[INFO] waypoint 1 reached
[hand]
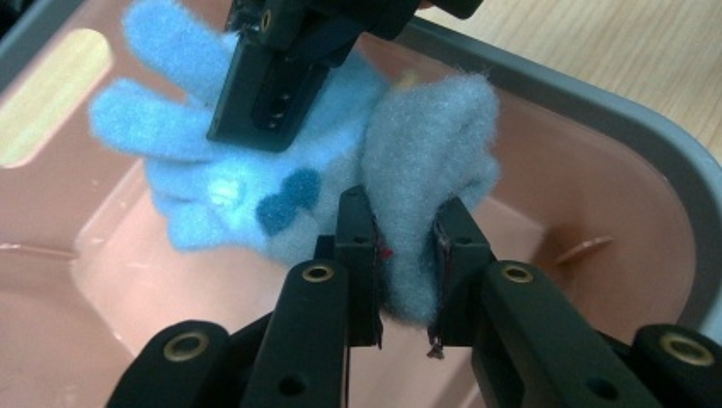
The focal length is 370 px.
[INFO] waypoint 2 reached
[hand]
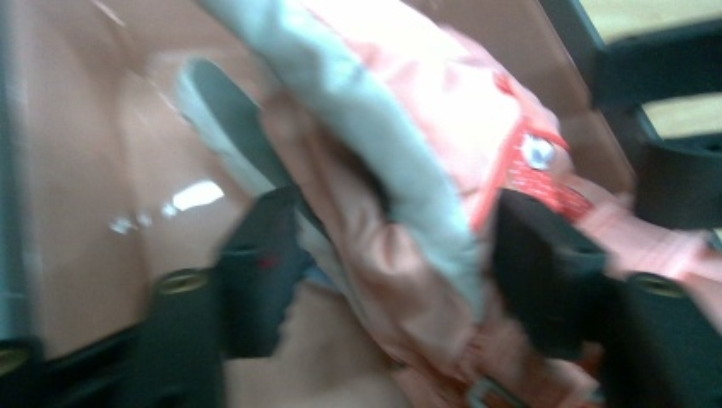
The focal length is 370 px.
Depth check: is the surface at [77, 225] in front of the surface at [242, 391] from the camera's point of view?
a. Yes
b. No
a.
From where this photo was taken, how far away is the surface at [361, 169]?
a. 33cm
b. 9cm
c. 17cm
b.
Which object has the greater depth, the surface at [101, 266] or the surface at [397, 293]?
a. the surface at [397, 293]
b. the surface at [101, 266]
b.
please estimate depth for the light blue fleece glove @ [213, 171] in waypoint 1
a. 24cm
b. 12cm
b.
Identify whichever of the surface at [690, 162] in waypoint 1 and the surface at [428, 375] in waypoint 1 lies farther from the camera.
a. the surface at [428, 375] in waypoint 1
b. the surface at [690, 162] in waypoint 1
a.
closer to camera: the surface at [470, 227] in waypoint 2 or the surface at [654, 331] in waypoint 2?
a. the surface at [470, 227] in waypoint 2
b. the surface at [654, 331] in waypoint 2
b.
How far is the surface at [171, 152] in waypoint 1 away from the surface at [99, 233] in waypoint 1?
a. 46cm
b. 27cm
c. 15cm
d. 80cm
c.
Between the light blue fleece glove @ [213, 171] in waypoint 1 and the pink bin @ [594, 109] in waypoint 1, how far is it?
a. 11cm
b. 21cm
a.
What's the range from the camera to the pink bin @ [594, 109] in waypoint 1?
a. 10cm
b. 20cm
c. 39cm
a.
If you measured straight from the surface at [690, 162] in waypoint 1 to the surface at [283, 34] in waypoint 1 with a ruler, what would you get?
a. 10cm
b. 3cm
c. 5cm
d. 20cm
a.
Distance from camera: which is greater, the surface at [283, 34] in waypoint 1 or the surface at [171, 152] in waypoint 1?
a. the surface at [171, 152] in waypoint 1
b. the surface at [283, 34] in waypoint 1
a.
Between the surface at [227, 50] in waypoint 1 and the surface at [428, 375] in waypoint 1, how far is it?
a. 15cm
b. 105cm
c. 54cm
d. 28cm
a.
